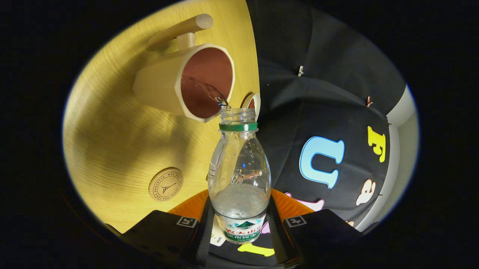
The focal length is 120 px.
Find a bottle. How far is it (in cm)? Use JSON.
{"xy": [238, 174], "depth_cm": 9.4}
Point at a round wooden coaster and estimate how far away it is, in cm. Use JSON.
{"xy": [167, 180], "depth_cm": 21.8}
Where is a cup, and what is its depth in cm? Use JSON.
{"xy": [200, 62], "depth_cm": 9.5}
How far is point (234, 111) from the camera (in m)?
0.093
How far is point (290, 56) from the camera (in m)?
0.640
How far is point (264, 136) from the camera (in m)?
0.682
